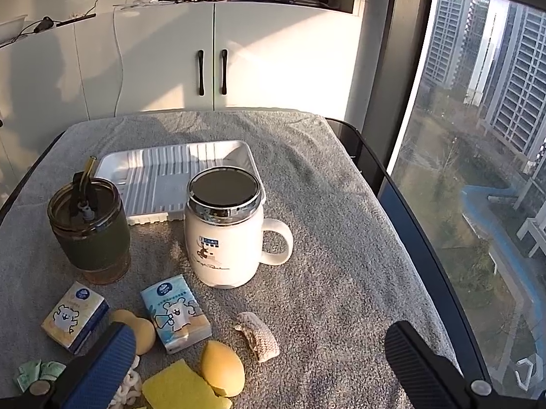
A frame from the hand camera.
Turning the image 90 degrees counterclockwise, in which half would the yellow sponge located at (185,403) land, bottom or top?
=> bottom
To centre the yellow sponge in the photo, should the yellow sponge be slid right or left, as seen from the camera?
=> right
